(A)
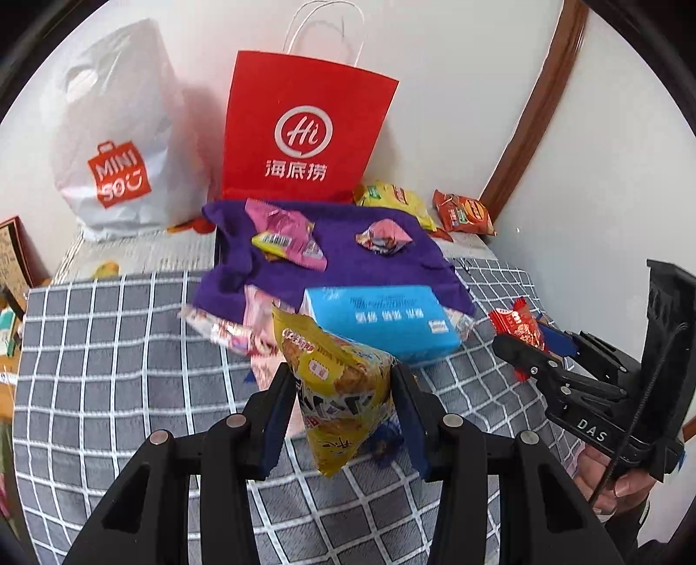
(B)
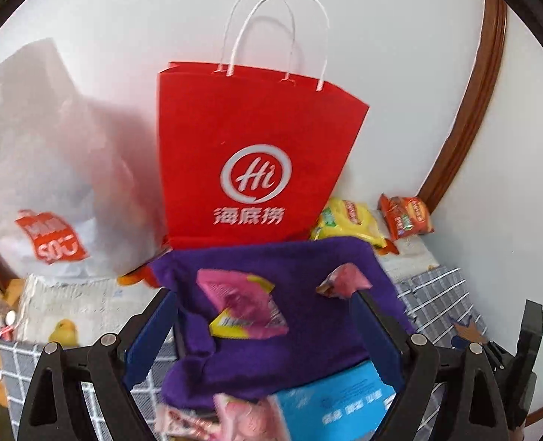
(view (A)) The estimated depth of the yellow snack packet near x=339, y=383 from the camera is 0.091 m.
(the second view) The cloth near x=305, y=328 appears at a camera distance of 0.292 m.
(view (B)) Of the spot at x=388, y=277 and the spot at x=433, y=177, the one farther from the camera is the spot at x=433, y=177.
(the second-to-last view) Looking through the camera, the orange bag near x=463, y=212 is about 0.594 m away.
